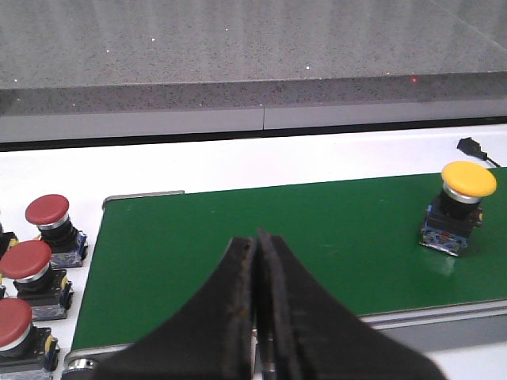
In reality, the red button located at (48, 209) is 0.04m wide.
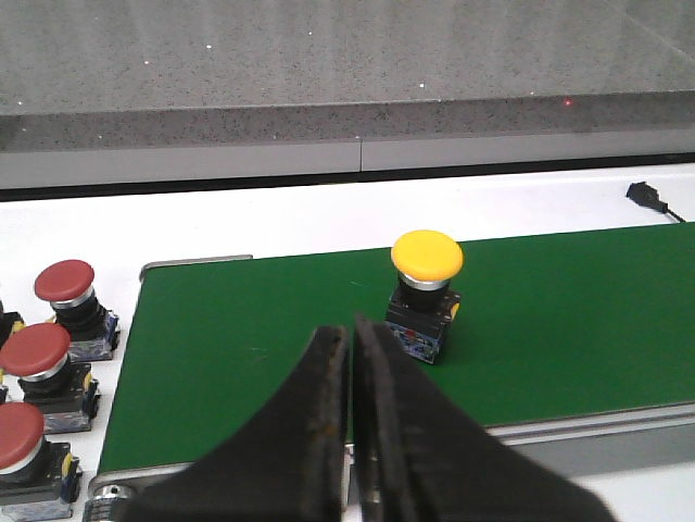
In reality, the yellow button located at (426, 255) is 0.04m wide.
